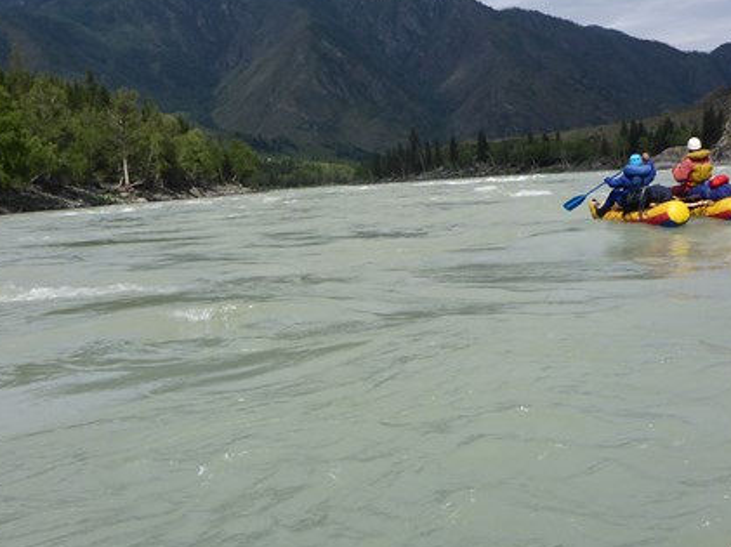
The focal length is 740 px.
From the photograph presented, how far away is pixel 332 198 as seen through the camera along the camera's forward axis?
67.5 m

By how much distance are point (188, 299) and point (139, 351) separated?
3.77 meters

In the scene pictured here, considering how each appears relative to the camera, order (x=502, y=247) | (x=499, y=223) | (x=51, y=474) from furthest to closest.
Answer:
1. (x=499, y=223)
2. (x=502, y=247)
3. (x=51, y=474)

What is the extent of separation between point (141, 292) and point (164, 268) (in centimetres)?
428

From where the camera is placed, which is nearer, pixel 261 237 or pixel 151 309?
pixel 151 309

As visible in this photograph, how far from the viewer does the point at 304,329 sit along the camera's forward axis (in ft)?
35.4

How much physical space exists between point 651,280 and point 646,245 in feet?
16.5

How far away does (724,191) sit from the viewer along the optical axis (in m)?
22.3

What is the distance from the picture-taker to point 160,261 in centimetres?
2112

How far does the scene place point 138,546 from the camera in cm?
491

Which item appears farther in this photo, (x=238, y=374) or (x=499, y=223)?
(x=499, y=223)

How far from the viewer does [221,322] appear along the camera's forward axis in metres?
11.6

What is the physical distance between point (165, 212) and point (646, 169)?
41147mm

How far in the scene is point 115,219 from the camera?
48.6 meters

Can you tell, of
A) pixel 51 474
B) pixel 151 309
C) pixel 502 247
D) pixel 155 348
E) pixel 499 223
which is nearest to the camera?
pixel 51 474

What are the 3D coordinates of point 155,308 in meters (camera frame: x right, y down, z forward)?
(-3.65, 0.61, 13.10)

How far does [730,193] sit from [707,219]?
3.79 feet

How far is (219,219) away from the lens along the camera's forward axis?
42254mm

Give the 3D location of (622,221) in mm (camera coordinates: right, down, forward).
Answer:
(8015, -1626, 22558)

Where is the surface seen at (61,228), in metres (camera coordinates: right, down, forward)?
(-16.17, -2.40, 40.46)

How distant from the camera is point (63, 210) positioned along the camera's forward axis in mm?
71997

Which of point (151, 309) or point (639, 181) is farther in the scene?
point (639, 181)

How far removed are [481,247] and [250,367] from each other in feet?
38.9
